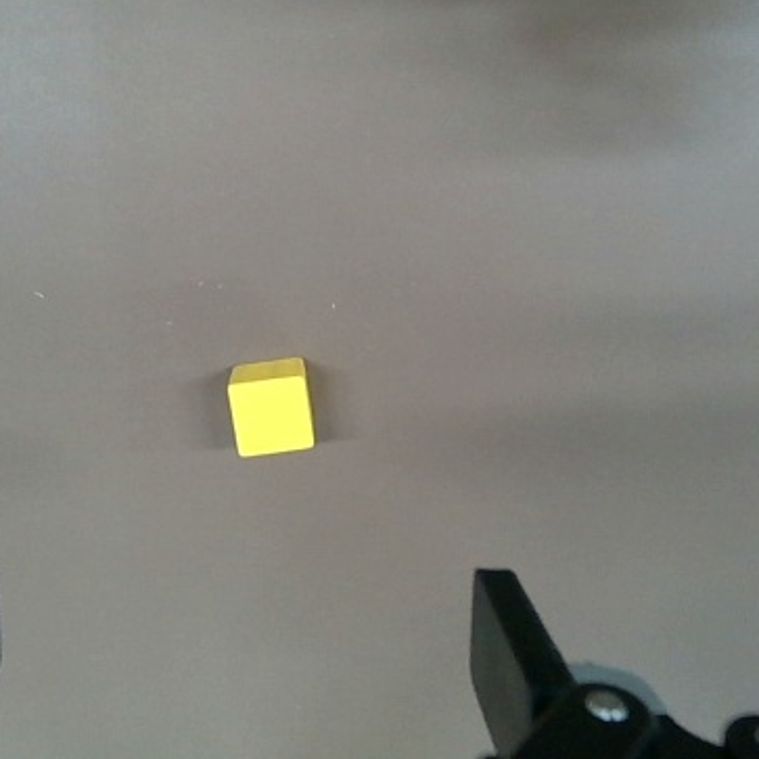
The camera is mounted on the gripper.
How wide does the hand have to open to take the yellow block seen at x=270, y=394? 4.8 centimetres
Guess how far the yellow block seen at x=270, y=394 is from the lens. 51.1 centimetres
